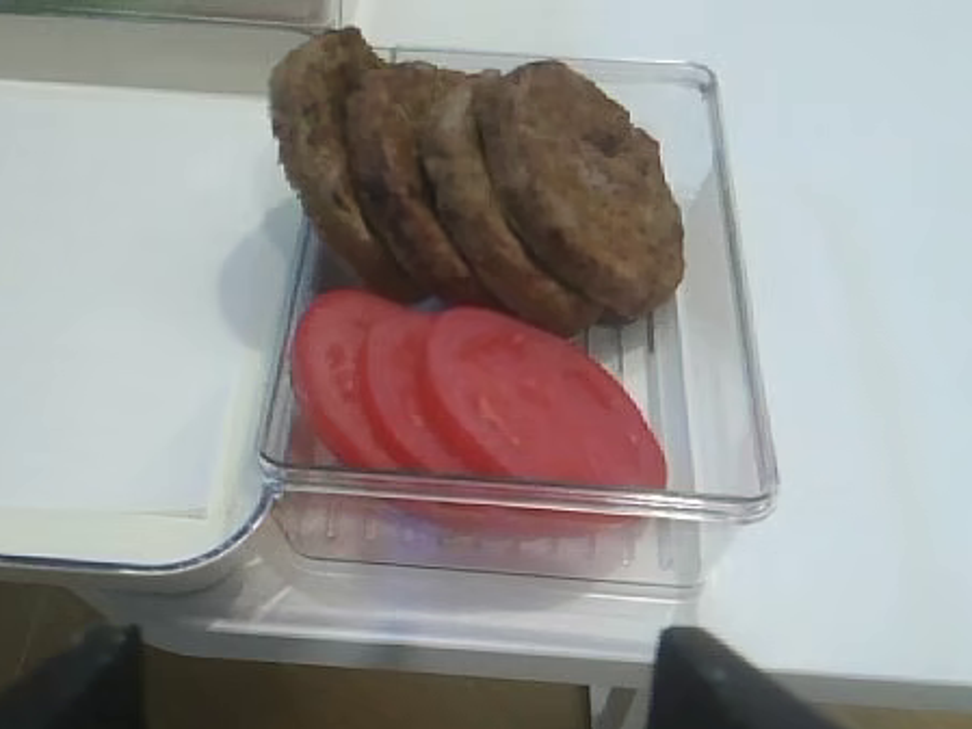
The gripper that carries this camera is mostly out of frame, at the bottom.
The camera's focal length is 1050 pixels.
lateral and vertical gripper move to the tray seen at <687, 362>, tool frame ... 3.9in to the right; 1.0in down
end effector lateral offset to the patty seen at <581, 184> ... 2.3in to the right
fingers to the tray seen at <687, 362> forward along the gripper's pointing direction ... 9.5in
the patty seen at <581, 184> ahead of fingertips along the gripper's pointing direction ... 9.6in
